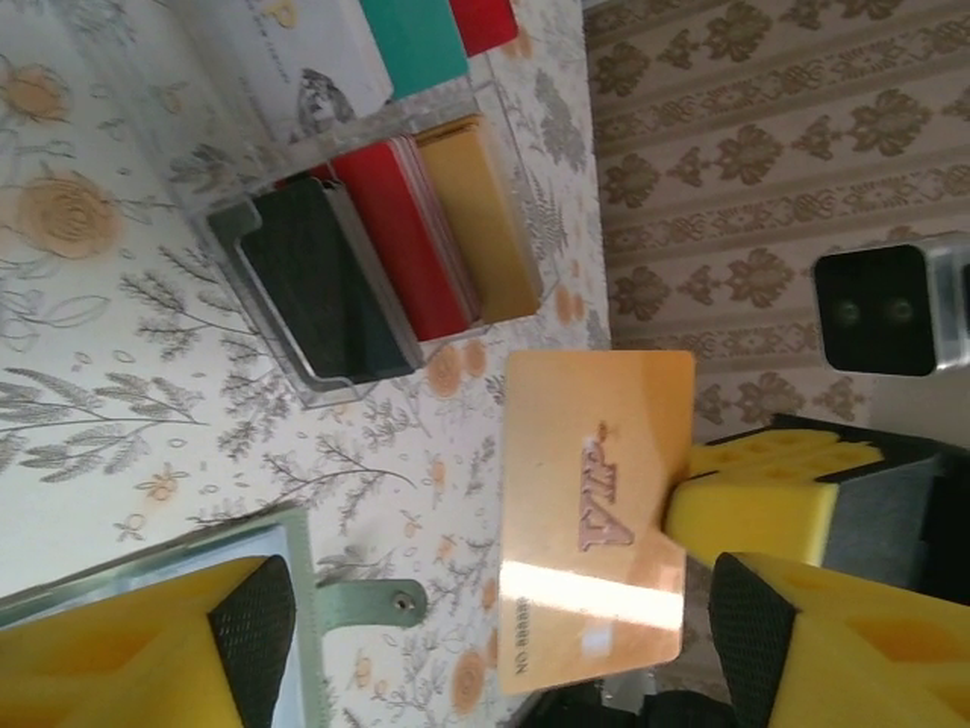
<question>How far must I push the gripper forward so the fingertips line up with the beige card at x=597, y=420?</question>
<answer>0.056 m</answer>
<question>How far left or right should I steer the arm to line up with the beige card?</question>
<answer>Right: 0.024 m</answer>
